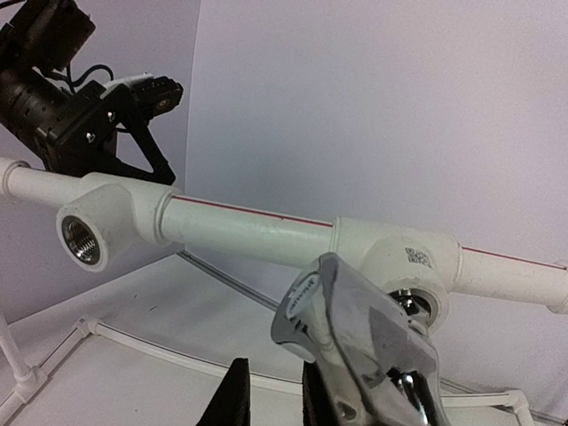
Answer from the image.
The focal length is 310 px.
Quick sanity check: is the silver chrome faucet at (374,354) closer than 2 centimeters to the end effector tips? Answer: No.
